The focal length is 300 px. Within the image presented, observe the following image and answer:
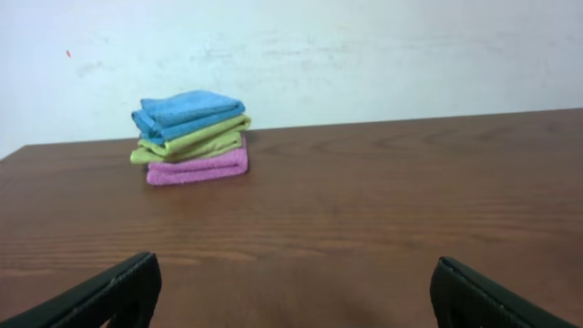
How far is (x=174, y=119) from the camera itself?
0.448 meters

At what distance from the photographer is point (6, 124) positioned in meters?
0.647

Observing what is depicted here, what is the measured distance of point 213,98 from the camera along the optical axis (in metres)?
0.521

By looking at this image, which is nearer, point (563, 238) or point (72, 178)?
point (563, 238)

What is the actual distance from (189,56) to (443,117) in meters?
0.546

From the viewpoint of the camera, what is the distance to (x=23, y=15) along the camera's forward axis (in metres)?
0.562

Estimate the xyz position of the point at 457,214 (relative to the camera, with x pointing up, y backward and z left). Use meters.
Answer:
(-0.061, -0.361, -0.201)

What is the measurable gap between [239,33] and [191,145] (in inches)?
10.42

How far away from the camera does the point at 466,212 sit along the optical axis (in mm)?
363

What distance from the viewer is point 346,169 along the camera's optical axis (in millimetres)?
470

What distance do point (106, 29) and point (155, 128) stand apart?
295mm

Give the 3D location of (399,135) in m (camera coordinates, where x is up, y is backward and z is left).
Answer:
(0.056, -0.565, -0.202)

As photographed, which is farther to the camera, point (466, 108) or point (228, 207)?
point (466, 108)

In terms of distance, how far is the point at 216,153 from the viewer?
1.607 ft

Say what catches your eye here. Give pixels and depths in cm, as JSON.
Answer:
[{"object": "folded purple cloth", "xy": [196, 169], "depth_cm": 46.5}, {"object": "folded lime-green cloth", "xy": [192, 139], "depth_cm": 45.8}]

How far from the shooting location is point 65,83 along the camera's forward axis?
0.615m

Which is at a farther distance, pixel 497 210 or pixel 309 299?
pixel 497 210

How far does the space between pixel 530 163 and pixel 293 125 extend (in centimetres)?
43.0
